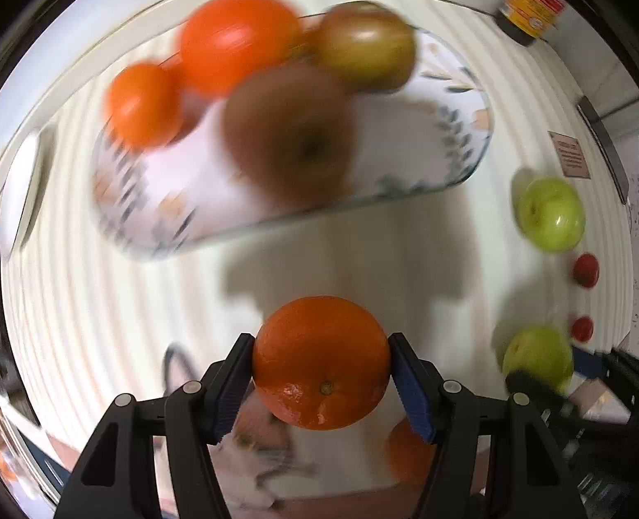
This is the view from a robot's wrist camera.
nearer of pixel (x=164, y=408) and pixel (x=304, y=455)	pixel (x=164, y=408)
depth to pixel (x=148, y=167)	5.4 inches
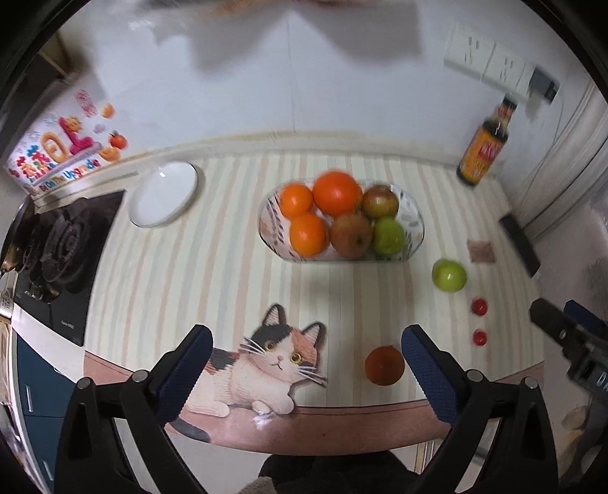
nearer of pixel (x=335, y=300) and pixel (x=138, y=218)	pixel (x=335, y=300)
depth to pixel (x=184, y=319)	13.0 inches
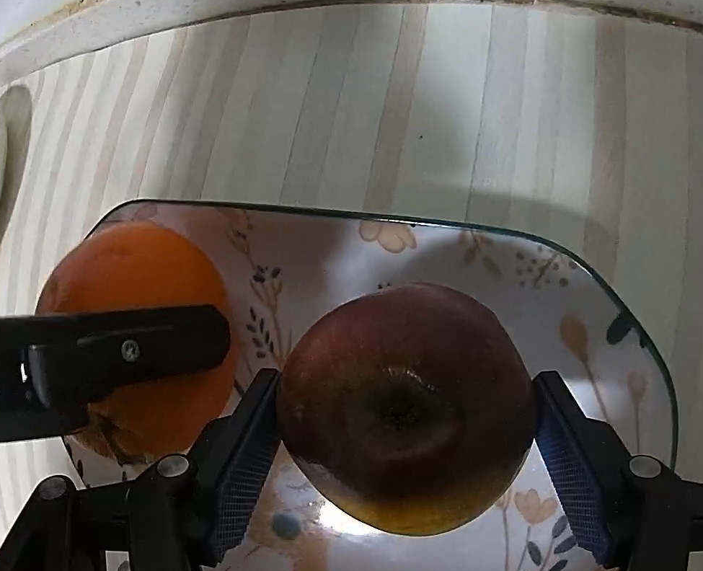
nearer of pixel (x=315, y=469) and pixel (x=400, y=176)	pixel (x=315, y=469)
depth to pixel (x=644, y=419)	4.2 inches
